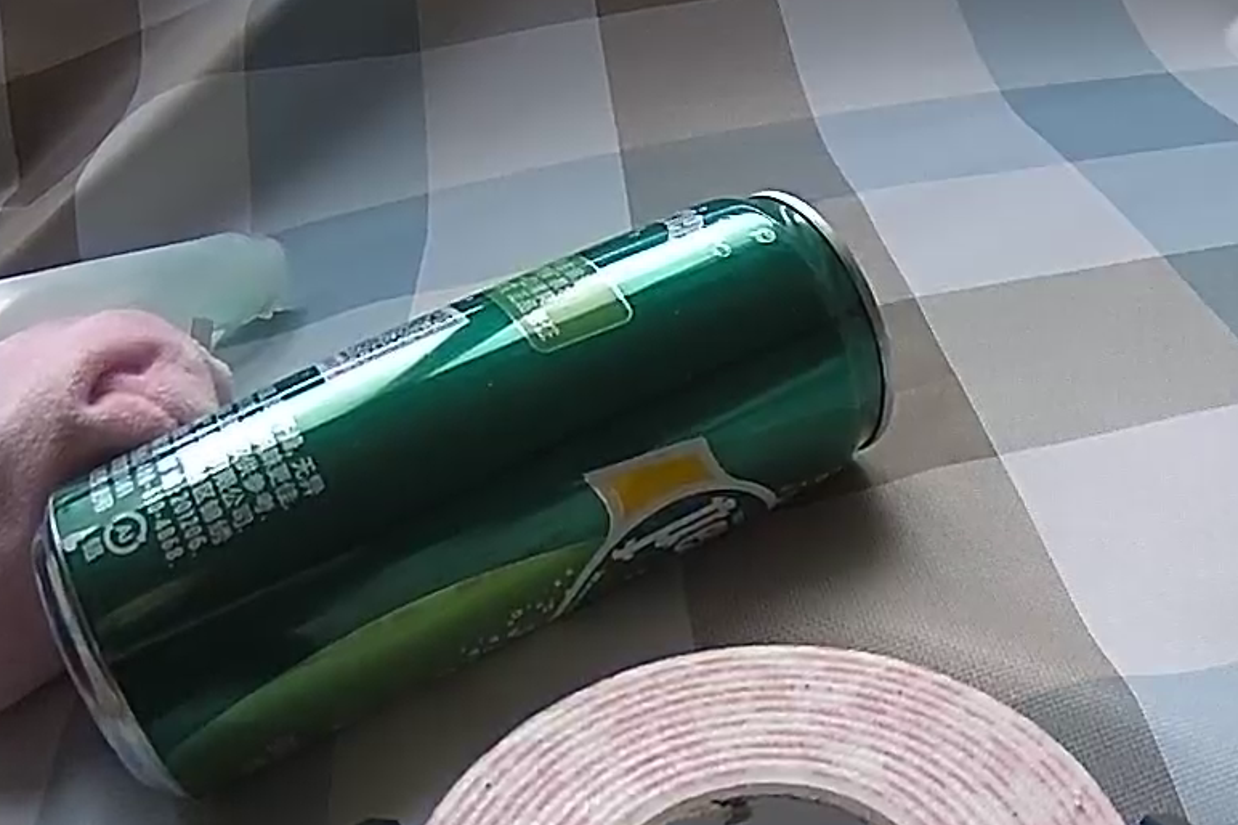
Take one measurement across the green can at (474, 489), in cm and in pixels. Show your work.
Physical size ≈ 5.2 cm
Edges: (394, 329), (541, 623)
Size in pixels = sqrt((541 - 394)^2 + (623 - 329)^2) = 329 px
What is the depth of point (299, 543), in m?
0.16
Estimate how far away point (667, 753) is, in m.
0.14
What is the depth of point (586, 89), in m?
0.37
